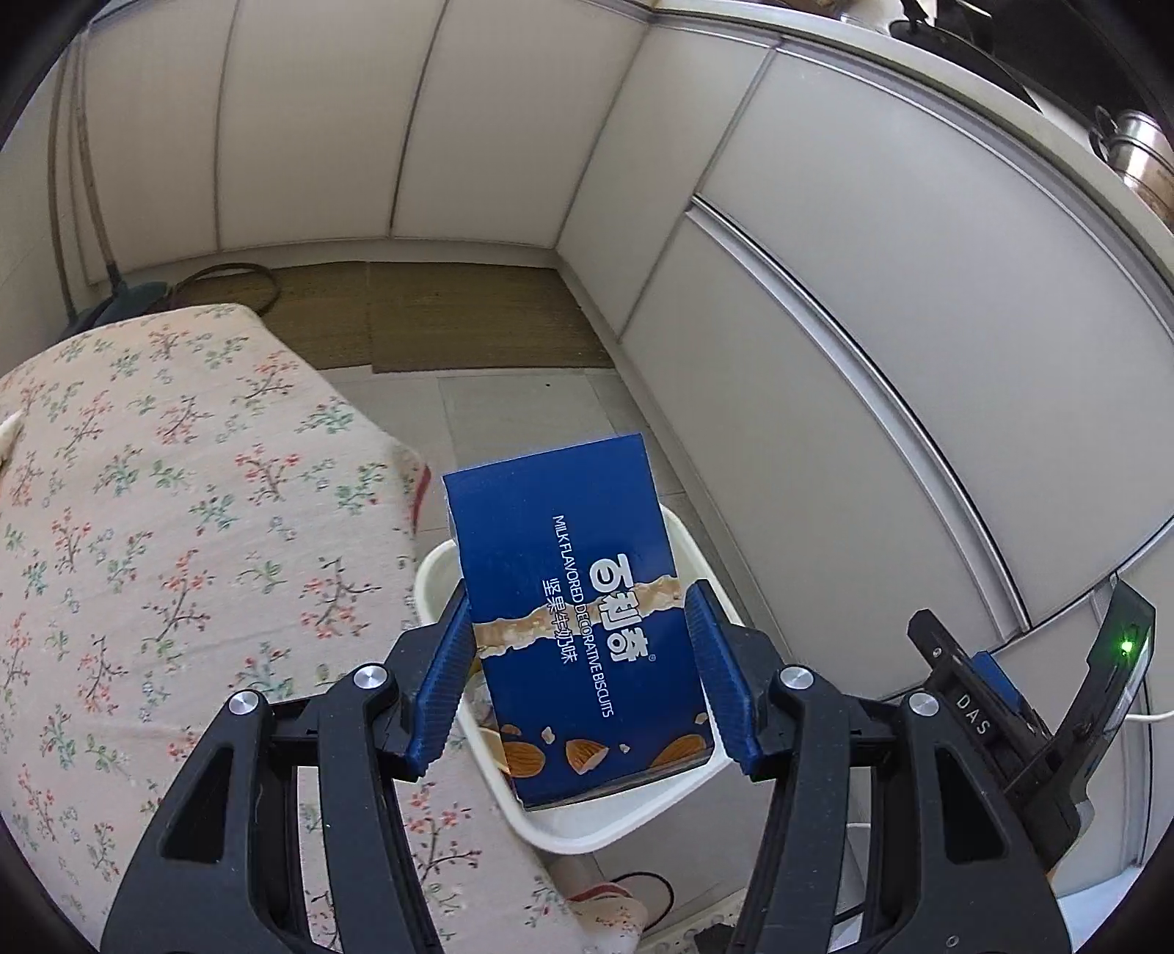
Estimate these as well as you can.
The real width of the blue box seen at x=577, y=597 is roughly 0.05 metres.
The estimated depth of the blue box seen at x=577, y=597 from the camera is 0.10 metres.
